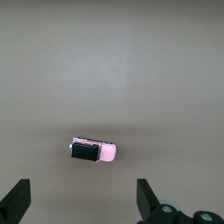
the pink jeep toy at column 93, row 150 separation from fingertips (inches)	12.8
